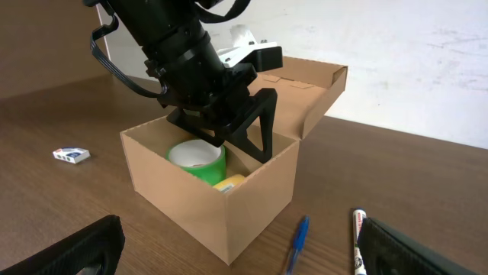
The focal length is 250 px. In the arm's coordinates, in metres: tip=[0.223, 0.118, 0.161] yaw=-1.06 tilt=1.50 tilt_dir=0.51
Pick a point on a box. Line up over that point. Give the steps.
Box: at (242, 220)
Where the gripper would land: below the picture
Gap right in the picture ~ 0.000 m
Gap up in the picture ~ 0.120 m
Picture right, in the arm's axes = (cos(yaw), sin(yaw)) = (cos(-1.06), sin(-1.06)) = (0.489, -0.872)
Picture up, in the arm's axes = (-sin(yaw), cos(yaw)) = (0.872, 0.489)
Move = gap right * picture right + gap up * picture up = 0.000 * (0.489, -0.872) + 0.120 * (0.872, 0.489) = (0.105, 0.059) m
New position = tip + move = (0.223, 0.118) + (0.105, 0.059) = (0.328, 0.177) m
Distance to move = sqrt(0.105**2 + 0.059**2) = 0.120 m
Lined up before moving (within 0.02 m)? 0.120 >= 0.02, so no
